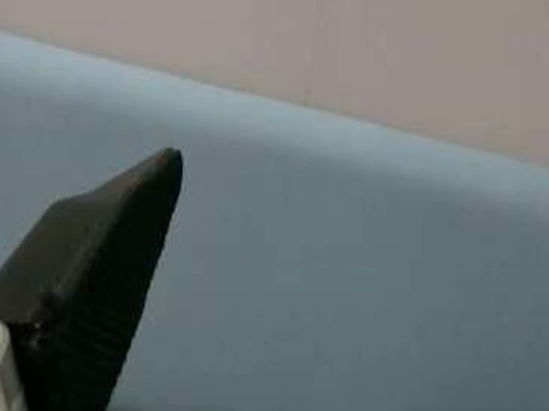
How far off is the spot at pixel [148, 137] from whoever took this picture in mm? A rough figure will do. 712 millimeters
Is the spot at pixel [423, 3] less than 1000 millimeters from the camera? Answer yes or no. Yes
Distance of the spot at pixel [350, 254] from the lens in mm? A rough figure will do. 733 millimeters
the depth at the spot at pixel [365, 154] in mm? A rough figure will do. 709 millimeters
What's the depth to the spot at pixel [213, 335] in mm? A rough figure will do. 775 millimeters
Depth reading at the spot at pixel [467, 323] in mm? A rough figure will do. 748 millimeters
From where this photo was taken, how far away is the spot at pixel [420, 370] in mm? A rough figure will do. 771 millimeters
